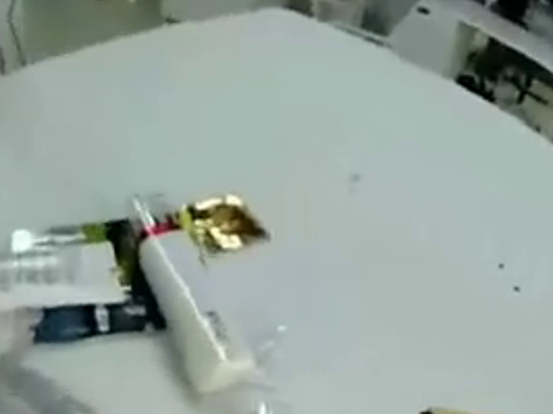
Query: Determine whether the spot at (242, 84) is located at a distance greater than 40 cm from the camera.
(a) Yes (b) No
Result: (a)
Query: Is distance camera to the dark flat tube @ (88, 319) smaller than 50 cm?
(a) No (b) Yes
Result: (b)
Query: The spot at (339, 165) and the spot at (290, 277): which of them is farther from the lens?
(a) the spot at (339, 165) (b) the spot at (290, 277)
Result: (a)
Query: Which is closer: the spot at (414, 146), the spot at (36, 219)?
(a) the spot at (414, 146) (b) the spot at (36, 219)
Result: (b)
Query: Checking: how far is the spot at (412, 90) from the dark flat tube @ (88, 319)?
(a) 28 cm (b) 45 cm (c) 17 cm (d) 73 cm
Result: (d)
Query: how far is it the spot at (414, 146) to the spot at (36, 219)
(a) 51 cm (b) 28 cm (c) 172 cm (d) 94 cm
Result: (a)
